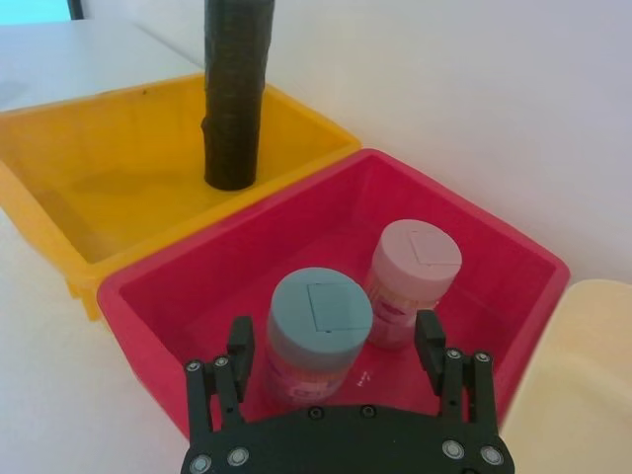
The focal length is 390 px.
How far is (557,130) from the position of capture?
281 mm

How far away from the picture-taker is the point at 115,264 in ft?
0.645

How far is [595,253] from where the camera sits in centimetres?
30.0

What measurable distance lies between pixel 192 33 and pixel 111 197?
28.9 cm

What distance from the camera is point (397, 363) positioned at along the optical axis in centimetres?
25.5

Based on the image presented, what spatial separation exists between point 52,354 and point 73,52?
0.439m

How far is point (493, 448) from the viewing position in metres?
0.100

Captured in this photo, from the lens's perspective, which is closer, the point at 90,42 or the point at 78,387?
the point at 78,387

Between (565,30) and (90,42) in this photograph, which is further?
(90,42)

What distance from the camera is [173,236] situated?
8.46 inches

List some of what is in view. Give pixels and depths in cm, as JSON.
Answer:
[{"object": "pink-lidded jar", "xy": [413, 271], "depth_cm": 21.2}, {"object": "blue-lidded jar", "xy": [318, 331], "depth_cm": 17.2}]

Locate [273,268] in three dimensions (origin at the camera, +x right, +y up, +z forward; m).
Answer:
(-0.034, -0.023, 0.291)

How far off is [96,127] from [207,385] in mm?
261

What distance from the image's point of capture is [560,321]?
264 millimetres

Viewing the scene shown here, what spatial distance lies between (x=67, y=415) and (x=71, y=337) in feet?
0.153

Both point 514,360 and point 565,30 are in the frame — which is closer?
point 514,360

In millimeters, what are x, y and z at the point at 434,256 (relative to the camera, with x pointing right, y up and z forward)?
(66, -11, 221)

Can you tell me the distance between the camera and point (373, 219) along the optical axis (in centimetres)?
33.9
